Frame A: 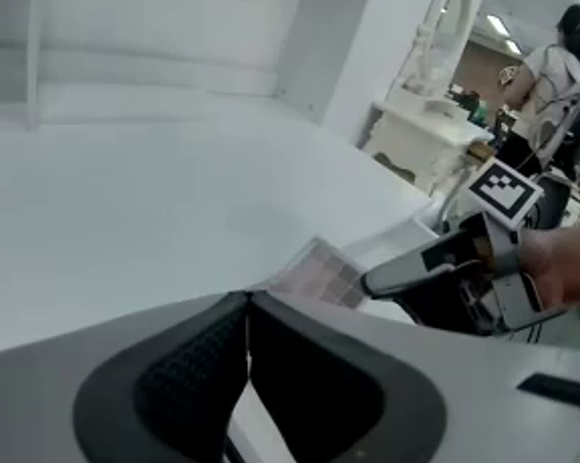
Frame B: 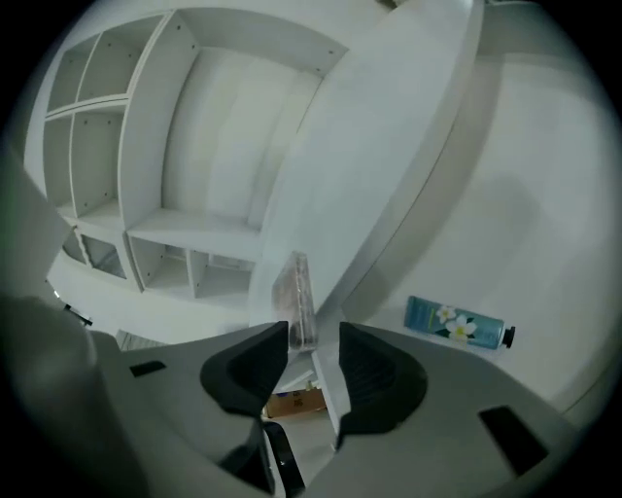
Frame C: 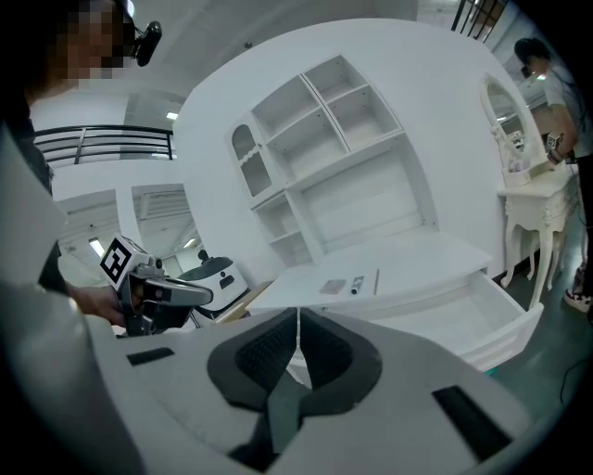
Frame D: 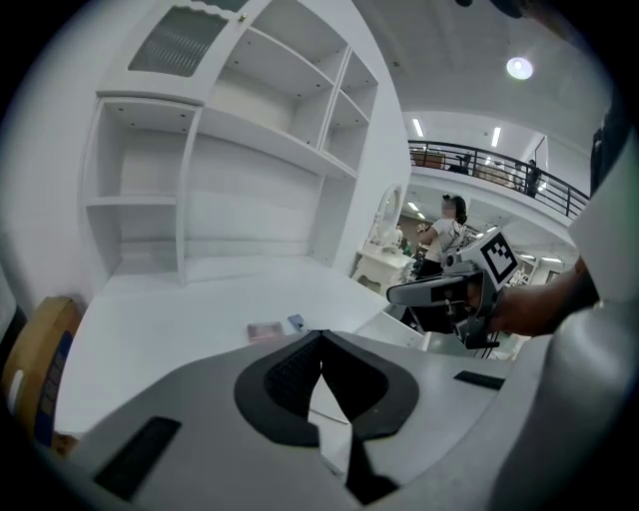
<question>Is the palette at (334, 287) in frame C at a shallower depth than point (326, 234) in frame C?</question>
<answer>yes</answer>
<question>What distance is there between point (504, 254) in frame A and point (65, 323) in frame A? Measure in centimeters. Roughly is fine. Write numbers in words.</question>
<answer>thirty-seven centimetres</answer>
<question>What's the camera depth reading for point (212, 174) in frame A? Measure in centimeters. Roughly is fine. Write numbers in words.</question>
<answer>forty-five centimetres</answer>
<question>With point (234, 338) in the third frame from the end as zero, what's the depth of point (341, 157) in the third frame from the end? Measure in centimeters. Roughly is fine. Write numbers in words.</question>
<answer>five centimetres</answer>
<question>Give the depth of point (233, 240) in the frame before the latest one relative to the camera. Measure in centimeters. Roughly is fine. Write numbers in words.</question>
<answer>one hundred forty-five centimetres</answer>
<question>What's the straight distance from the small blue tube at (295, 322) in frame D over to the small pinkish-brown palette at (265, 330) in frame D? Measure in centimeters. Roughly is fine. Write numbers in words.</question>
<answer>eight centimetres</answer>
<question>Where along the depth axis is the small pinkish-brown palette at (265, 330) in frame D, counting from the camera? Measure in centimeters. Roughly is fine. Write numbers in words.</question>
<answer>thirty-two centimetres</answer>
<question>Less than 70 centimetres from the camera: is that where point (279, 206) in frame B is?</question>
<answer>yes</answer>
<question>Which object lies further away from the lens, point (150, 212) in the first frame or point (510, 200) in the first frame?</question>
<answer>point (150, 212) in the first frame</answer>
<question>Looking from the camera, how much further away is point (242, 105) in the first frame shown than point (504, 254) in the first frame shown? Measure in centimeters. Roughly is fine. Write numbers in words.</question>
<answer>forty-nine centimetres</answer>
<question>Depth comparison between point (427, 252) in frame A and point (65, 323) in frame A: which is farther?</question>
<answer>point (427, 252) in frame A</answer>
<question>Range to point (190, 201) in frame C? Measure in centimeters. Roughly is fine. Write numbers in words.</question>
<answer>one hundred seventy-one centimetres</answer>
